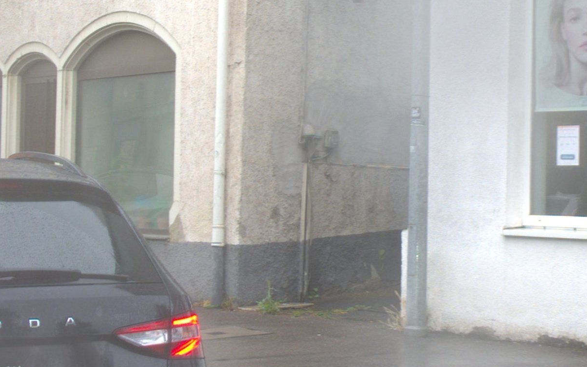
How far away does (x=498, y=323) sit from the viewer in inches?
509

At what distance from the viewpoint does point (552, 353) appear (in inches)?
492

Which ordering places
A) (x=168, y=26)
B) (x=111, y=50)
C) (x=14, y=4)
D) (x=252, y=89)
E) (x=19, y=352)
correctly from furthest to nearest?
(x=14, y=4), (x=111, y=50), (x=168, y=26), (x=252, y=89), (x=19, y=352)

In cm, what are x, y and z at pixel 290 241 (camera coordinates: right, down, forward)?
(-3, 54, 1580)

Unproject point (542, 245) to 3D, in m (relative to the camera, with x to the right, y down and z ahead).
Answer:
(1.89, 0.47, 12.62)

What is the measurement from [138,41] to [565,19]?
5848 mm

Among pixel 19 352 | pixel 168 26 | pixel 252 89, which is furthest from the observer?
pixel 168 26

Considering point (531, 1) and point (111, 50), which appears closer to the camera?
point (531, 1)

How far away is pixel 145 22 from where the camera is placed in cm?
1707

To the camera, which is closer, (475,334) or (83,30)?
(475,334)

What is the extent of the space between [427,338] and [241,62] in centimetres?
377

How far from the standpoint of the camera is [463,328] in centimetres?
1318

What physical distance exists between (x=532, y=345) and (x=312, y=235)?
3.83m

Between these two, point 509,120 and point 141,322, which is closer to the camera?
point 141,322

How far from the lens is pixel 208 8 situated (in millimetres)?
16089

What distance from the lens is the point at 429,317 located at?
514 inches

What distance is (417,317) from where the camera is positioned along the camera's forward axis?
13.5 meters

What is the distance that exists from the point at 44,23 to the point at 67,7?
20.9 inches

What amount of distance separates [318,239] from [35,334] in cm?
1095

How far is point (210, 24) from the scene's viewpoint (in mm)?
16063

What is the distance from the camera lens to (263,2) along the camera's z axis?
15.5 meters

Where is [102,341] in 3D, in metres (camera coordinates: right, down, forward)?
(-0.61, 0.50, 5.29)

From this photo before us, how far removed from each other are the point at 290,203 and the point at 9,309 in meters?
10.7
